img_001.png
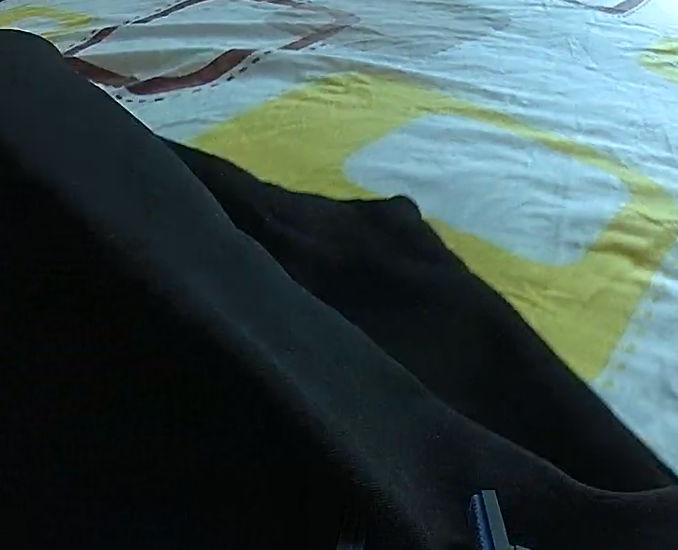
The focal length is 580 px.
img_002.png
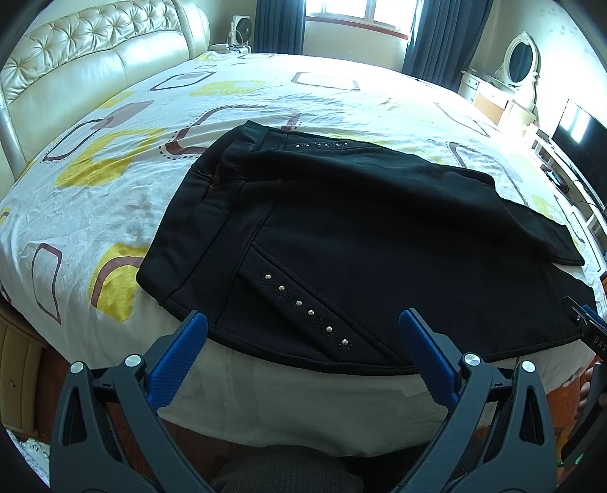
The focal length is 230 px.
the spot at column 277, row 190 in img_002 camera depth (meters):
0.243
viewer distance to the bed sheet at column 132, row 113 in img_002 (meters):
0.458
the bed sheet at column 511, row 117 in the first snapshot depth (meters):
0.353
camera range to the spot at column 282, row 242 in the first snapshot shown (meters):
0.233
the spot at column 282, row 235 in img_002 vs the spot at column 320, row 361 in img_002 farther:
spot at column 282, row 235 in img_002
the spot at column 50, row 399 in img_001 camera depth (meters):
0.159
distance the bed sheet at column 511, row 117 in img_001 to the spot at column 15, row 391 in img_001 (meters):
0.318
